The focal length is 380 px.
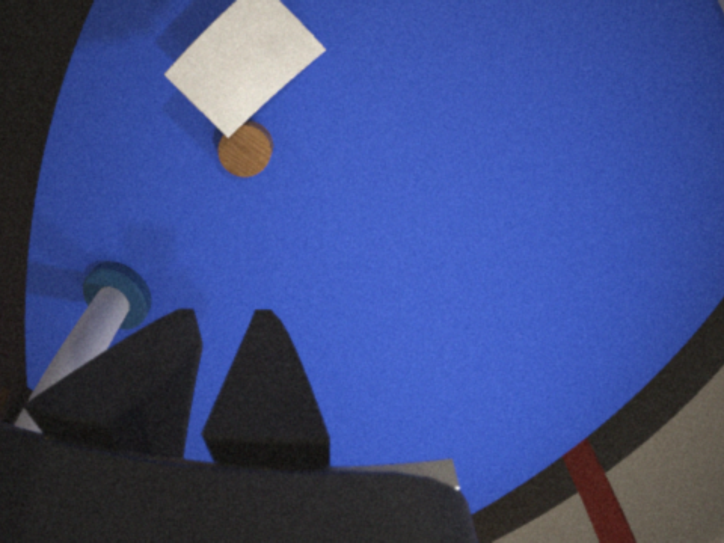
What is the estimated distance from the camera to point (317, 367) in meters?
0.492

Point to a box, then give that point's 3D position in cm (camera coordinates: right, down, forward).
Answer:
[243, 61], at (-7.7, -14.1, 21.8)

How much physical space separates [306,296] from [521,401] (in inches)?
16.92

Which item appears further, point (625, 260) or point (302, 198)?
point (625, 260)

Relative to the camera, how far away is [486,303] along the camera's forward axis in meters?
0.466

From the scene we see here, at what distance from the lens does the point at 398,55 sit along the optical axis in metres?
0.303

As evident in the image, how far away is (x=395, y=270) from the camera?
1.392 feet

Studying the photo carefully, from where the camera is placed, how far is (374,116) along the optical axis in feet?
1.091

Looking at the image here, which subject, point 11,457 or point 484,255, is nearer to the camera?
point 11,457

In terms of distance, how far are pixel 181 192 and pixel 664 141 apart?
587 mm

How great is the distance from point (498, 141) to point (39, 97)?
152.8 centimetres

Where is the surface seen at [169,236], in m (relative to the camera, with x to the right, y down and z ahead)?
(-0.205, -0.038, 0.369)

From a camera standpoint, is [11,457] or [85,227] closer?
[11,457]

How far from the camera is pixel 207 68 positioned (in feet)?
0.710

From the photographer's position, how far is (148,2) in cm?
24.2

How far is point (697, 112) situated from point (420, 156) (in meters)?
0.423

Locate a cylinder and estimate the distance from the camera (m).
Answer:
(246, 150), 0.311 m

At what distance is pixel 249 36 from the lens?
21.0 cm

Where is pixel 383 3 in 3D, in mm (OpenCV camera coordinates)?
(23, -235, 276)
